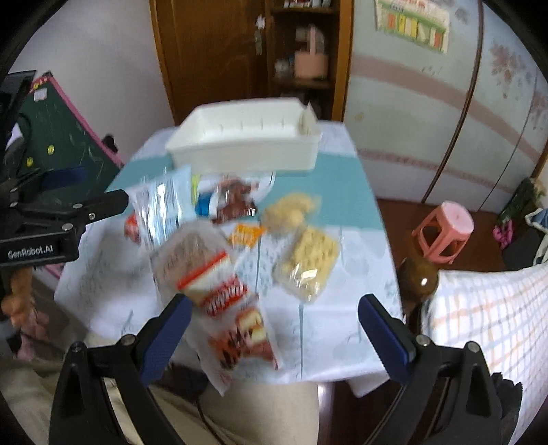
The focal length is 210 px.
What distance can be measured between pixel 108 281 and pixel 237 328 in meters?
0.272

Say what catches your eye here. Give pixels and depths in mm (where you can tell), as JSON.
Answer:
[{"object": "checked bed cover", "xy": [486, 325]}, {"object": "red-lettered cookie pack", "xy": [226, 294], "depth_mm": 229}, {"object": "green chalkboard", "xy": [69, 137]}, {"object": "brownish bag", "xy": [192, 260], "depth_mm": 224}, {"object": "small orange packet", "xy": [245, 234], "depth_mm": 300}, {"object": "white bin", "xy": [247, 144], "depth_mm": 353}]

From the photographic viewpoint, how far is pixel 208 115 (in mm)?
510

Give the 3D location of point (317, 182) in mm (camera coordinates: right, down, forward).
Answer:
(86, -106, 401)

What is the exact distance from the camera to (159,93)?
1.190m

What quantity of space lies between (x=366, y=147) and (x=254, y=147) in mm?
911

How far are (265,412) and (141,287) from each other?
0.830 feet

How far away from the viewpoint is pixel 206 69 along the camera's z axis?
1161mm

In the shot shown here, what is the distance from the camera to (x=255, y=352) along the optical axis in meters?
0.185

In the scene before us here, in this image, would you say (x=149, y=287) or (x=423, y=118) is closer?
(x=149, y=287)

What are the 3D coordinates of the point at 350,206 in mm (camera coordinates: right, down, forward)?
(138, -53, 359)

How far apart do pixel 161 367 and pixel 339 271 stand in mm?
259

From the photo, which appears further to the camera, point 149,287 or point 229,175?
point 229,175

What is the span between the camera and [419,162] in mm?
1007

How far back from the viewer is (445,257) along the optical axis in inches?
36.21

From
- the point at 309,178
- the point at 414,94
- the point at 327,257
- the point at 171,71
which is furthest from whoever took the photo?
the point at 171,71

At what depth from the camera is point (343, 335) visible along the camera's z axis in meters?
0.229

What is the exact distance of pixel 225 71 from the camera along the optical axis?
1180 millimetres
